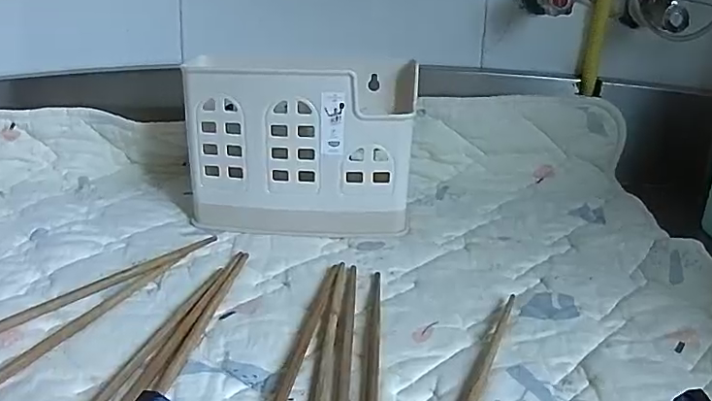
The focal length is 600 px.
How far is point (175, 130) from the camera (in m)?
0.59
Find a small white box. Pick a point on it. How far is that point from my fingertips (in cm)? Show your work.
Where the fingertips would meet: at (420, 393), depth ≈ 12.9 cm
Small white box: at (302, 149), depth ≈ 47.8 cm
Ahead = object depth - fingertip depth = 47.8 - 12.9 = 34.9 cm
Right of the fingertips ≈ -9.4 cm
Down from the fingertips ≈ -10.1 cm
Straight-line distance = sqrt(ahead^2 + right^2 + down^2) = sqrt(34.9^2 + (-9.4)^2 + (-10.1)^2) = 37.5 cm
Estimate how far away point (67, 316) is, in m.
0.37
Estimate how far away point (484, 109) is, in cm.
62.6
